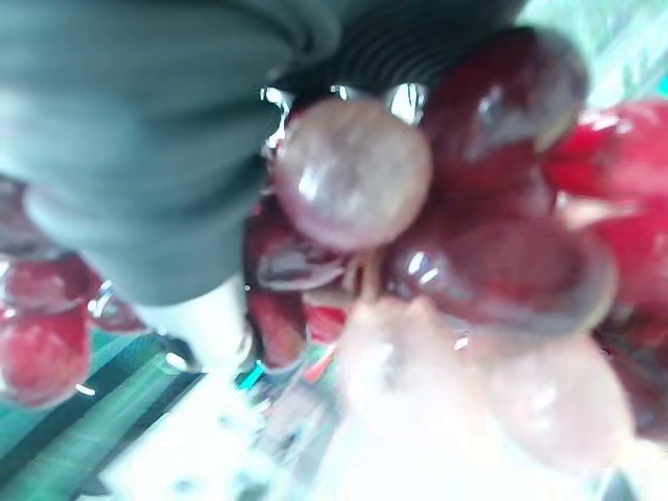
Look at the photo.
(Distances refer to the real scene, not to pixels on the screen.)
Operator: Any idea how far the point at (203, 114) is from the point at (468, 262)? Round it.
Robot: 6 centimeters
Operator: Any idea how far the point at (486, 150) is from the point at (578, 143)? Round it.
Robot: 3 centimeters
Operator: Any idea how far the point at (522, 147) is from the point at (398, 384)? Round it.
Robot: 7 centimeters
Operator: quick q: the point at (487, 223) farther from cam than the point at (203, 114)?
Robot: yes
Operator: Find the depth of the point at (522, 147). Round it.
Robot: 7 centimeters
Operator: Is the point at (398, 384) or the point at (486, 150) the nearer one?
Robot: the point at (486, 150)
